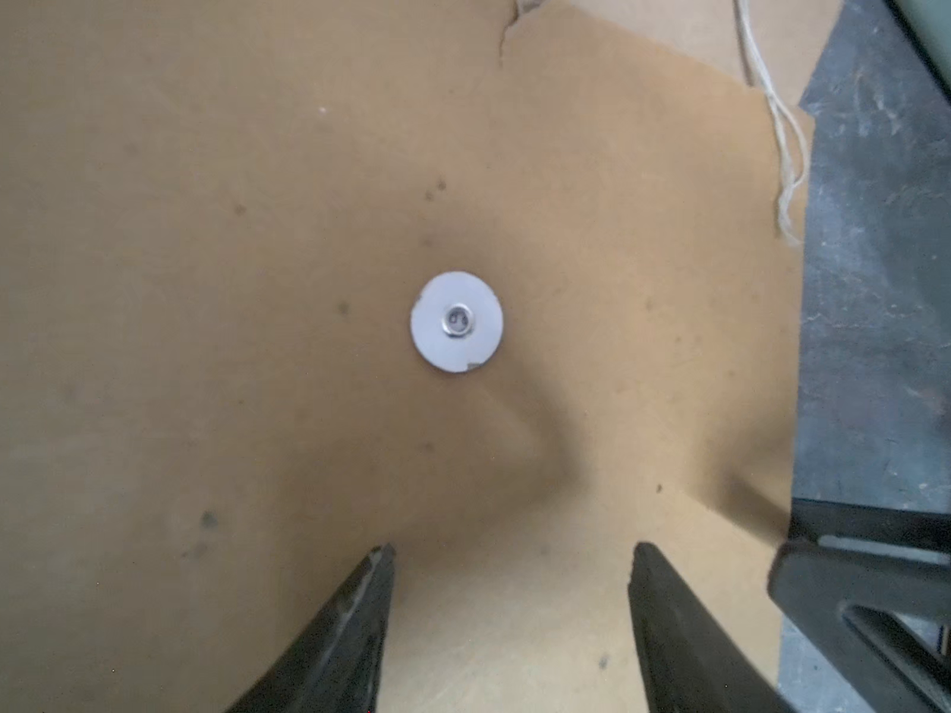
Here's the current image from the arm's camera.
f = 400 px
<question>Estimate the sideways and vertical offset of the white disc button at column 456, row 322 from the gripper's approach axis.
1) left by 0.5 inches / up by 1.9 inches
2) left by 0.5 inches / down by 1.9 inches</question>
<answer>1</answer>
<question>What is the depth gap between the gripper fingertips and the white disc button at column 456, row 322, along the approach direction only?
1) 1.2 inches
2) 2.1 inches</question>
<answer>1</answer>
